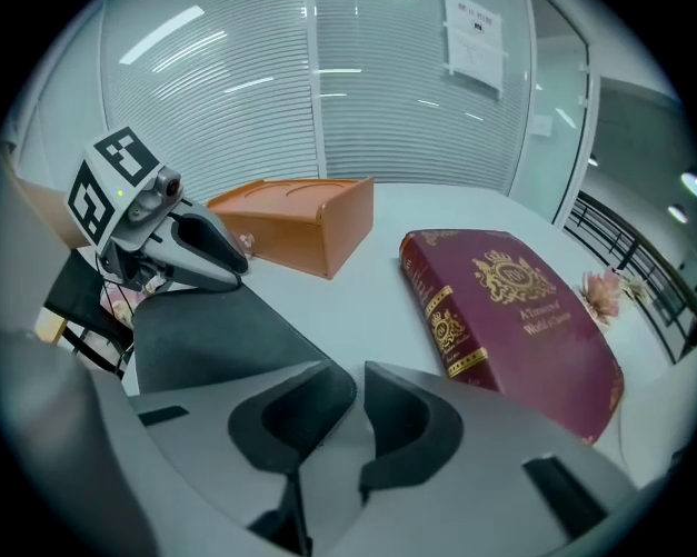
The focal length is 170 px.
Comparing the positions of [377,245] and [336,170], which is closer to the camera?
[377,245]

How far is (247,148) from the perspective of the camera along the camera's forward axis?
1.641ft

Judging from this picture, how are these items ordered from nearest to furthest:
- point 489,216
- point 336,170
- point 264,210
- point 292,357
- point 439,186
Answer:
point 292,357 < point 264,210 < point 489,216 < point 439,186 < point 336,170

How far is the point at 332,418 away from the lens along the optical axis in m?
0.099

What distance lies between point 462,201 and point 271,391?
1.779ft

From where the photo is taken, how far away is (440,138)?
1.822 feet

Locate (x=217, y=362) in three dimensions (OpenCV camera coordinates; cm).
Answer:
(-11.4, 7.4, 11.4)

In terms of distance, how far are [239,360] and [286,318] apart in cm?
5.5

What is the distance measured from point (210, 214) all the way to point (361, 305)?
205 millimetres

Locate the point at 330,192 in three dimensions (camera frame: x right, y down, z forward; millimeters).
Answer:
(-23, -109, 199)

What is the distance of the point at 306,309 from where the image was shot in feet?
0.505

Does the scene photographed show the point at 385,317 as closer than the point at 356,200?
Yes

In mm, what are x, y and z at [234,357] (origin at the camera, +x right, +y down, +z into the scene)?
(-98, 68, 119)

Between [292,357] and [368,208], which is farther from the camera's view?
[368,208]

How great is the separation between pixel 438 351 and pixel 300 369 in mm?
101

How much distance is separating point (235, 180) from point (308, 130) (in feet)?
1.206

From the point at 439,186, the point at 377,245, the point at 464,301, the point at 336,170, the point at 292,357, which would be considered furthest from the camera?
the point at 336,170

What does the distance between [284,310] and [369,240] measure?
153 mm

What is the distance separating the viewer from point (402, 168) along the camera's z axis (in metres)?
0.648

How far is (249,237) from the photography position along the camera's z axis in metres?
0.195

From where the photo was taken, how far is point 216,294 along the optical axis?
0.500 ft

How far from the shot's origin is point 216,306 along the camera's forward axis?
0.143 m

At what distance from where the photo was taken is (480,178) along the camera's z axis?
26.74 inches
